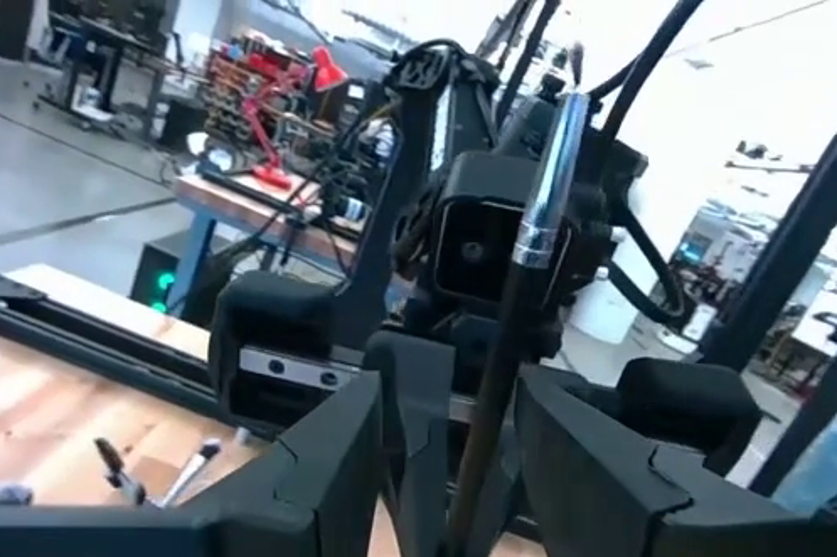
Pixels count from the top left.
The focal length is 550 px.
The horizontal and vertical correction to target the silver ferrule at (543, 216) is 0.01m to the right and 0.04m up.
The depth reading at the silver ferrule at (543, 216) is 0.10m.
